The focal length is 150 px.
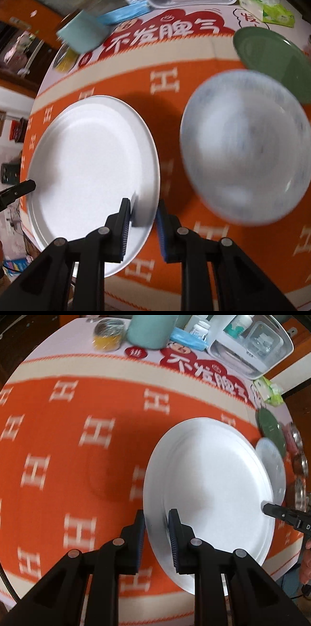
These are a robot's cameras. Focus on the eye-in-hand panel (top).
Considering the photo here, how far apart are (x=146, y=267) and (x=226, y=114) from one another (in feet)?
0.805

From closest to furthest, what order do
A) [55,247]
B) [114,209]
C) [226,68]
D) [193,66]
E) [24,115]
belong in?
[55,247] < [114,209] < [226,68] < [193,66] < [24,115]

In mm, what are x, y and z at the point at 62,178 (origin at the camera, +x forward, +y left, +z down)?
(172, 129, 31)

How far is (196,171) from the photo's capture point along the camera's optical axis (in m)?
0.157

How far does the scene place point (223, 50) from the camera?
0.604 feet

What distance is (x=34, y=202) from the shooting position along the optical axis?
166 millimetres

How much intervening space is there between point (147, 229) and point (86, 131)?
13.9 cm

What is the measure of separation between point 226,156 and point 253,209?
7.1 cm

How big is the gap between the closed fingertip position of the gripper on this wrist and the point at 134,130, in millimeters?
68

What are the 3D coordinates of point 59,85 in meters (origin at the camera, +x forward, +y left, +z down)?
(0.342, 0.287, -0.222)

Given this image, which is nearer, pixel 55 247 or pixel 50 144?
pixel 55 247

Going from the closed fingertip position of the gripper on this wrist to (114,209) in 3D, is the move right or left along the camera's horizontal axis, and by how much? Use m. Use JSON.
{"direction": "left", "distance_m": 0.030}

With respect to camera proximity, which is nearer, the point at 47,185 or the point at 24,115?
the point at 47,185

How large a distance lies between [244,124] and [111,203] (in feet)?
0.595

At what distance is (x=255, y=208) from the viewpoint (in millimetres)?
130

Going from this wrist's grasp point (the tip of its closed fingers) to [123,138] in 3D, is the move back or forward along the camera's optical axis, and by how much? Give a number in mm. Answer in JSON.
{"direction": "forward", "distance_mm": 20}

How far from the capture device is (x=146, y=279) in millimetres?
172

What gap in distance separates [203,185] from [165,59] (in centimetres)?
21.5

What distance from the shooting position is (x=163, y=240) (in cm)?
7.4

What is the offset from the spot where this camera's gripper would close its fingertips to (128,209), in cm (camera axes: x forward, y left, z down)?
(-2.1, 1.0, -0.4)

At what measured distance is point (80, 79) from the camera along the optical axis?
0.301 m

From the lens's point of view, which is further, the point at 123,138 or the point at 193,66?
the point at 193,66

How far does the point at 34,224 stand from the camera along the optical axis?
0.148 m

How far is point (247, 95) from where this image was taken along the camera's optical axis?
153mm

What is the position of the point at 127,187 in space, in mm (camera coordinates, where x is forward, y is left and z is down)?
(137, 27, 31)

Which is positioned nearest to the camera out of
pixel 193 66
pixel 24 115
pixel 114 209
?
pixel 114 209

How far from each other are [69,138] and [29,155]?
0.341m
